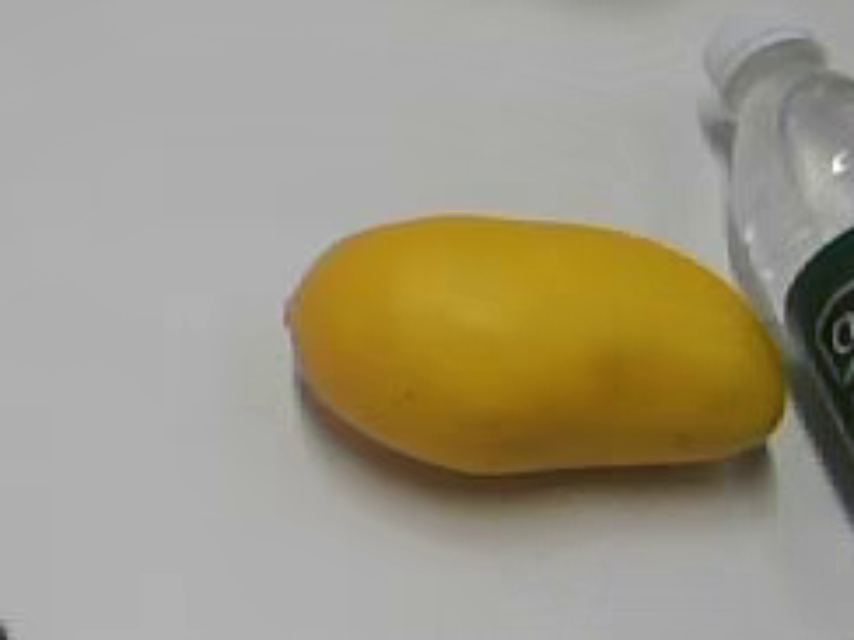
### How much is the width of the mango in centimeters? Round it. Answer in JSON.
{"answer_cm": 6}

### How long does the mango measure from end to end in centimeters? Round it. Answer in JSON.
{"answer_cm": 12}

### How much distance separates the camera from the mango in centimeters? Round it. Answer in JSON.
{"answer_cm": 40}

